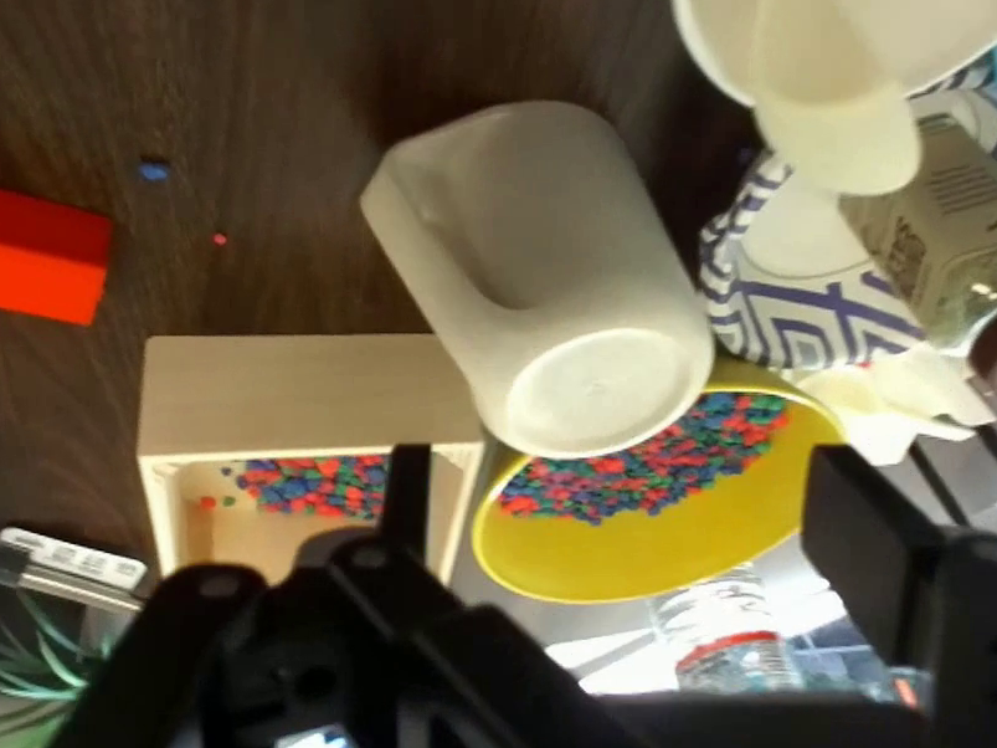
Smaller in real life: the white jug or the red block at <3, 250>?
The red block.
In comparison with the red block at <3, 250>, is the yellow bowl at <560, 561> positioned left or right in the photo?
Right.
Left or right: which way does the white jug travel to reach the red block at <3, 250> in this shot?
Left.
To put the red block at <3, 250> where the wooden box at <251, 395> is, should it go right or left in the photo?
Right.
